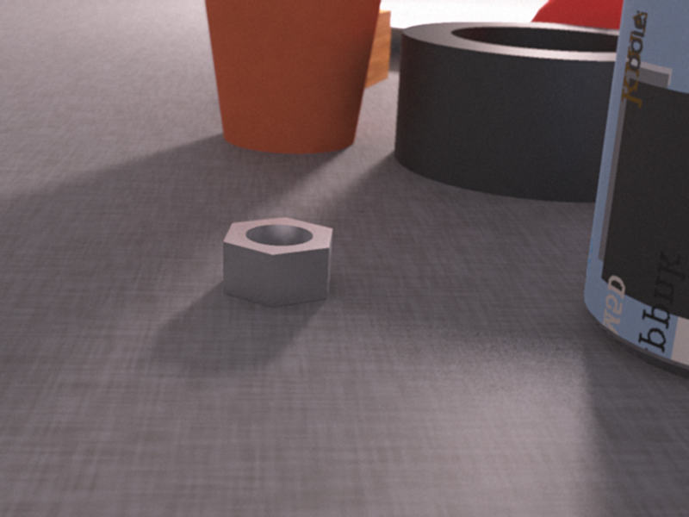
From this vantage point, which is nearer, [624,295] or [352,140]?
[624,295]

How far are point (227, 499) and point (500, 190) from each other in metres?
0.202

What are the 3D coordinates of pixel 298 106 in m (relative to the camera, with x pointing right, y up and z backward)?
(-0.018, 0.058, -0.371)

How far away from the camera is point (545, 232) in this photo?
30.0 cm

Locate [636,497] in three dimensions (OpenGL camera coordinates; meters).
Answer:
(0.049, -0.040, -0.163)

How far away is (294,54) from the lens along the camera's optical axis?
362mm

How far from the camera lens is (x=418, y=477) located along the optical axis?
16.6 cm

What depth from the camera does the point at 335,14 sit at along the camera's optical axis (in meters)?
0.359

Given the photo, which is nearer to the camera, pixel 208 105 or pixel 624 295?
pixel 624 295

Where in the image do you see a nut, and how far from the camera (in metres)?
[277,264], 0.230 metres

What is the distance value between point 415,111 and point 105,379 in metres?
0.192

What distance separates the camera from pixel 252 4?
1.168 ft

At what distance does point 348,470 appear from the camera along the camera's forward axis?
167 mm

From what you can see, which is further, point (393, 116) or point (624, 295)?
point (393, 116)

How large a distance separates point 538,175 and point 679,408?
14.8 cm

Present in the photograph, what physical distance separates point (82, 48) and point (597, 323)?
477 millimetres

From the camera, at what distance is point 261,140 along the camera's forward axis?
37.9cm

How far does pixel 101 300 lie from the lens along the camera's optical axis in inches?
9.18
